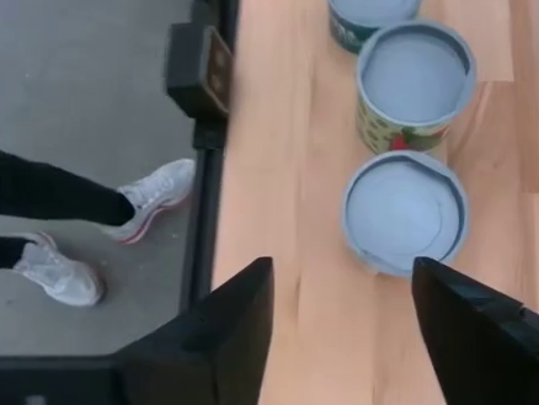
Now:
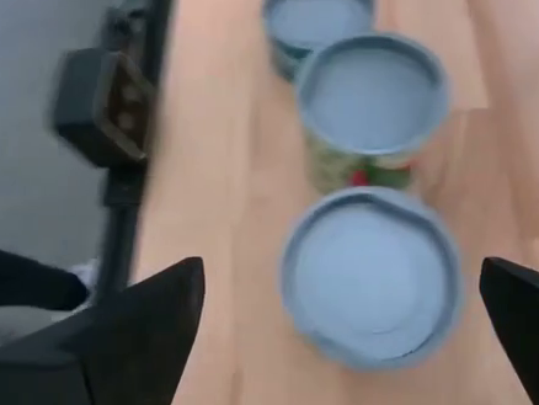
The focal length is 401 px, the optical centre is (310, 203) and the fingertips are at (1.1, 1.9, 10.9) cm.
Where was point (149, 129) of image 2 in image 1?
[230, 88]
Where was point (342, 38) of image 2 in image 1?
[394, 26]
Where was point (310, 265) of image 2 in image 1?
[361, 204]
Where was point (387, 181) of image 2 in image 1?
[421, 144]
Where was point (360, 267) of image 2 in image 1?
[397, 207]
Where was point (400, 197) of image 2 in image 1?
[430, 160]
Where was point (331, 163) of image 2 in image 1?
[378, 128]
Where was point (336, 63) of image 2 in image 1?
[388, 46]
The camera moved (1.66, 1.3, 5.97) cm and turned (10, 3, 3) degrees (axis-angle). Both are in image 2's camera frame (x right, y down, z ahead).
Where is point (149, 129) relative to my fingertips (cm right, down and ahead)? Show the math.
In image 1: (230, 88)
Lens distortion: small
With the camera's turn undone = (230, 88) rotated by (-10, -3, -3) degrees = (207, 165)
Disparity in x = 207 - 149 = 58 px
Pixels from centre = 207 - 310 = -103 px
Depth = (focal length * move right - pixels from centre * move ahead) / disparity = (401 * 1.66 - (-103) * 5.97) / 58 = (665.66 - (-614.91)) / 58 = 1280.57 / 58 = 22.1 cm
Right of the camera = (x - centre x) * depth / focal length = (149 - 310) * 22.1 / 401 = -8.9 cm
Down from the camera = (y - centre y) * depth / focal length = (129 - 203) * 22.1 / 401 = -4.1 cm
From the fingertips = (right, down, depth) - fingertips = (-8.9, -4.1, 22.1) - (1.1, 1.9, 10.9) = (-10.0, -6.0, 11.2) cm
Between the fingers? no
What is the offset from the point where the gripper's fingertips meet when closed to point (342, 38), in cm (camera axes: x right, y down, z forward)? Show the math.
In image 1: (394, 26)
Lens distortion: small
With the camera's turn undone = (394, 26) rotated by (-10, -3, -3) degrees = (361, 102)
Disparity in y = 102 - 38 = 64 px
Pixels from centre = 102 - 203 = -101 px
Depth = (focal length * move down - pixels from centre * move ahead) / disparity = (401 * 1.3 - (-101) * 5.97) / 64 = (521.3 - (-602.97)) / 64 = 1124.27 / 64 = 17.6 cm
Right of the camera = (x - centre x) * depth / focal length = (342 - 310) * 17.6 / 401 = 1.4 cm
Down from the camera = (y - centre y) * depth / focal length = (38 - 203) * 17.6 / 401 = -7.2 cm
From the fingertips = (right, down, depth) - fingertips = (1.4, -7.2, 17.6) - (1.1, 1.9, 10.9) = (0.3, -9.1, 6.7) cm
Between the fingers? no
